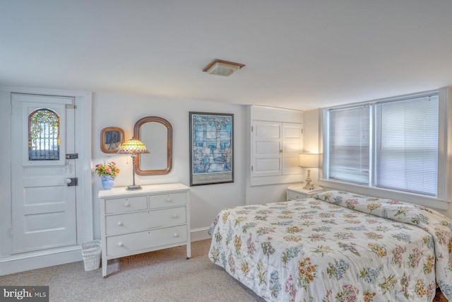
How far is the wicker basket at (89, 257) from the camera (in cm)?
279.3
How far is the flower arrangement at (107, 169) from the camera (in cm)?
302.1
